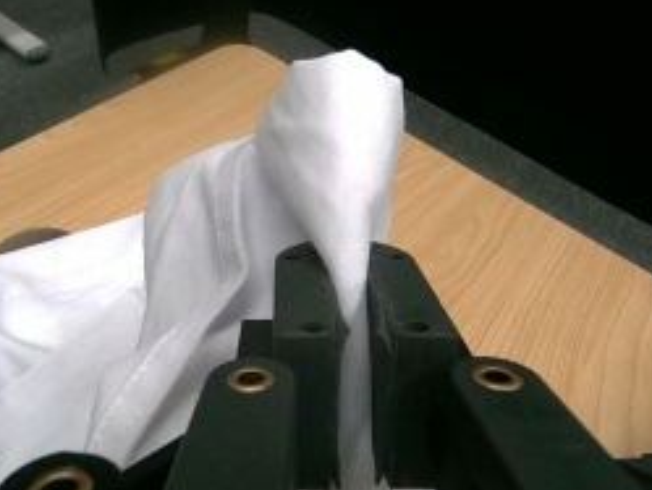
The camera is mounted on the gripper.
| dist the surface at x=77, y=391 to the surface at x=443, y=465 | 0.18 metres |
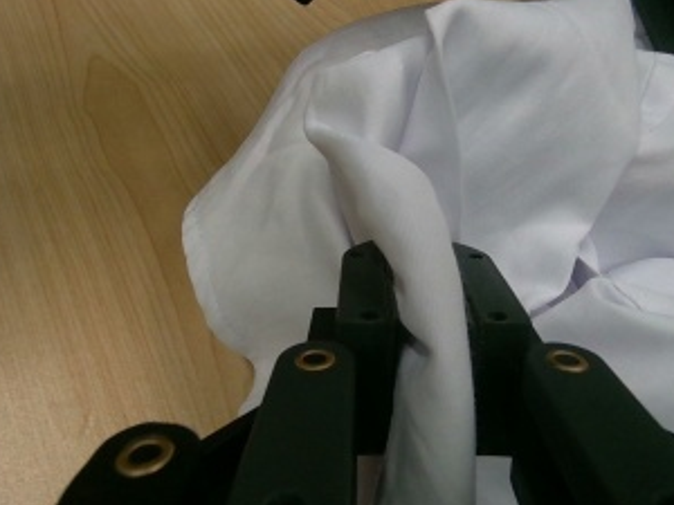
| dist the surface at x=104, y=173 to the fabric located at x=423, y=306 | 0.15 metres |
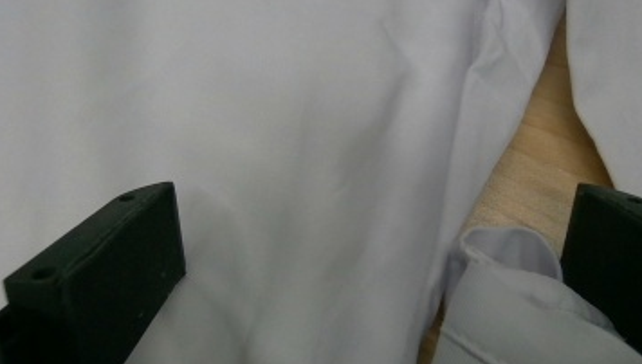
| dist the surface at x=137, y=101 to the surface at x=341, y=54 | 0.06 metres |
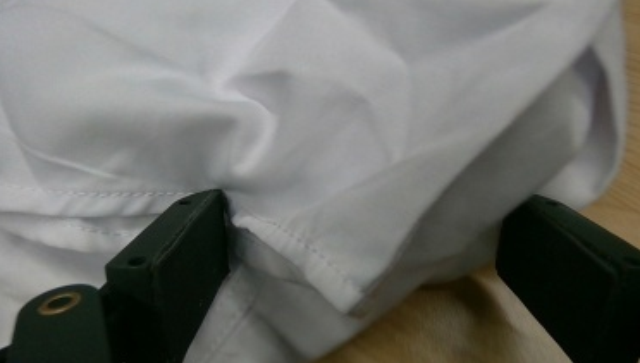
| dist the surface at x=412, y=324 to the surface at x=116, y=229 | 0.09 metres |
